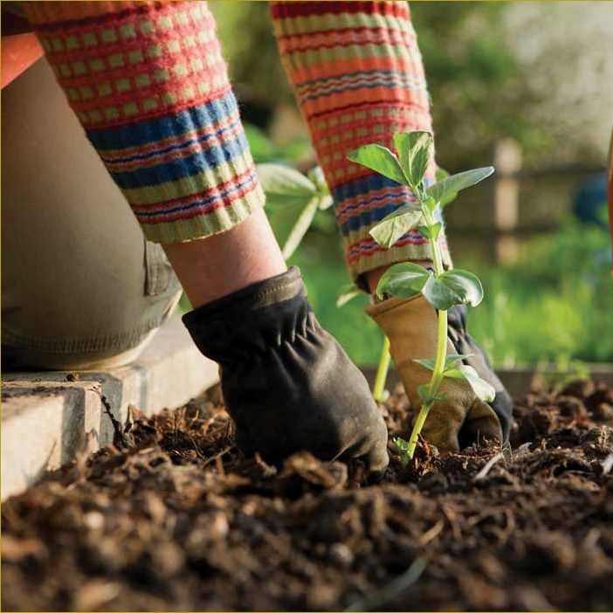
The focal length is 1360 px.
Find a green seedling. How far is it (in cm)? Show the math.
Position in the image: (416, 275)
Edges: (408, 134), (413, 454)
Span in pixels = sqrt((413 - 408)^2 + (454 - 134)^2) = 320 px
Physical span: about 19.7 cm
Distance = focal length * physical span / span in pixels = 1360 * 19.7 / 320 = 83.7 cm
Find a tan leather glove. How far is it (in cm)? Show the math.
Position in the image: (458, 393)
Edges: (392, 298), (495, 441)
Span in pixels = sqrt((495 - 392)^2 + (441 - 298)^2) = 176 px
Physical span: about 12.0 cm
Distance = focal length * physical span / span in pixels = 1360 * 12.0 / 176 = 92.7 cm
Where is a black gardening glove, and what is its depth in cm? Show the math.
Position in the image: (288, 377)
Edges: (221, 299), (371, 471)
Span in pixels = sqrt((371 - 221)^2 + (471 - 299)^2) = 228 px
Physical span: about 13.6 cm
Distance = focal length * physical span / span in pixels = 1360 * 13.6 / 228 = 81.1 cm
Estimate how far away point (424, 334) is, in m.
0.920
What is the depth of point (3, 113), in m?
0.981
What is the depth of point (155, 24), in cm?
76.6
